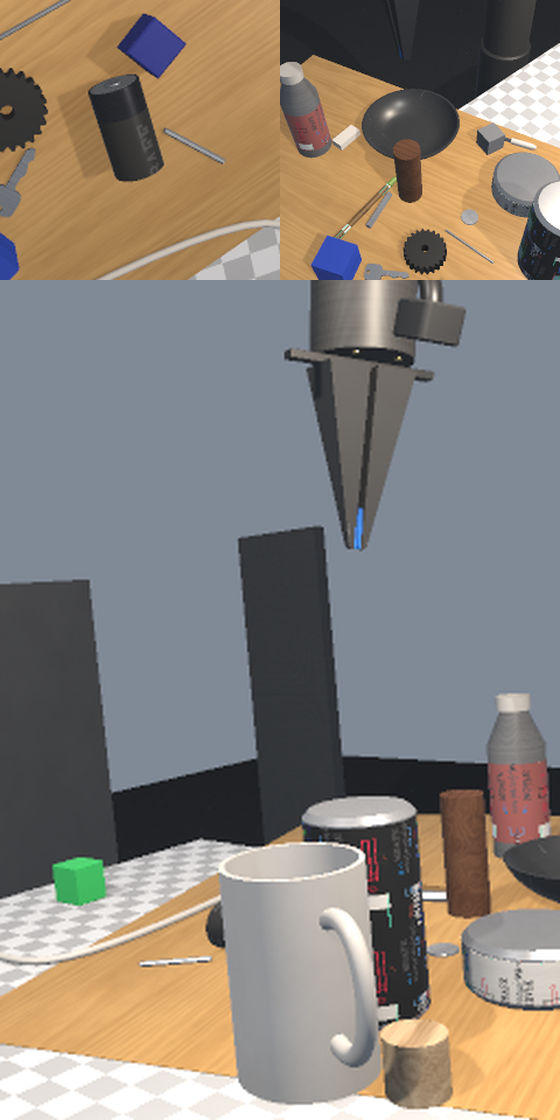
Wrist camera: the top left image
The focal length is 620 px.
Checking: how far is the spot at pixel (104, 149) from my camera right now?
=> 421 millimetres
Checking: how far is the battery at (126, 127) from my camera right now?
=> 385 millimetres
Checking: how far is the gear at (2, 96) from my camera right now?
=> 375 millimetres
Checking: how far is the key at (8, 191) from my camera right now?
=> 407 millimetres
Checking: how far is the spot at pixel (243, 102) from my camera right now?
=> 439 millimetres
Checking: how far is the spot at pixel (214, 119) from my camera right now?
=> 436 millimetres
